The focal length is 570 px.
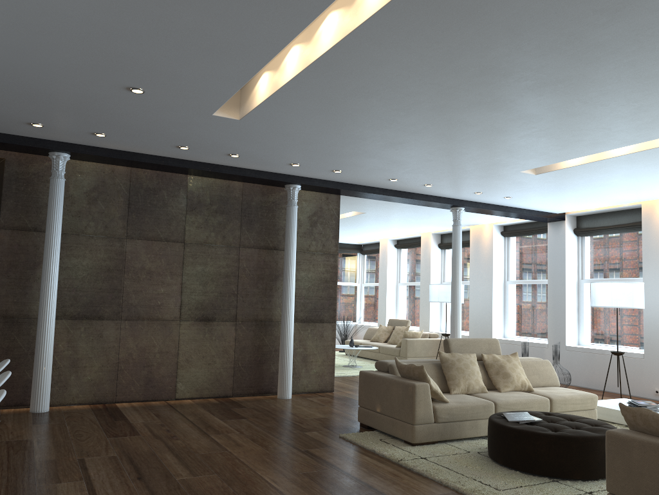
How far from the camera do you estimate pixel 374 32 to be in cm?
356

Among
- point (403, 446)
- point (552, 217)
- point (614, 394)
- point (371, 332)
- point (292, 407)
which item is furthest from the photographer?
point (371, 332)

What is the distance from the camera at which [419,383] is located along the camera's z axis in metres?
5.32

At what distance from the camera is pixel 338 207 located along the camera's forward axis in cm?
854

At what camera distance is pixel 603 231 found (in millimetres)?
9797

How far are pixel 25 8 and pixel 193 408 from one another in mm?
4743

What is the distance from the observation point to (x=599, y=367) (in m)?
9.42

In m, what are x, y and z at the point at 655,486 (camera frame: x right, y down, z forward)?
(1.85, 1.35, 3.23)

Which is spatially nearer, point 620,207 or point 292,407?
point 292,407

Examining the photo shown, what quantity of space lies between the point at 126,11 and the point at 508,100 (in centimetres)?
297

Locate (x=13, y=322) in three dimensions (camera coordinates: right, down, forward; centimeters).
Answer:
(-357, 85, 645)

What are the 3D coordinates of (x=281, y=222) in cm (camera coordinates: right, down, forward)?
(-68, -36, 809)

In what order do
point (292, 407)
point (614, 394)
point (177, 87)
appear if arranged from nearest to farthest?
point (177, 87) → point (292, 407) → point (614, 394)

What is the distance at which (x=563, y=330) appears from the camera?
398 inches

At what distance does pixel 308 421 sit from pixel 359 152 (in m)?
3.03

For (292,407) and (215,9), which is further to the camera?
(292,407)

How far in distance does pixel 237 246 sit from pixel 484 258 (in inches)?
243

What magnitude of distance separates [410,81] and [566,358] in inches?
292

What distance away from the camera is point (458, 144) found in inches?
236

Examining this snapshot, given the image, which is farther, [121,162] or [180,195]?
[180,195]

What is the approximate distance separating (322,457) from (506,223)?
26.1ft

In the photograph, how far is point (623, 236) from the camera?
9.62m

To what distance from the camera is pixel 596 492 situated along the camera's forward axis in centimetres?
410
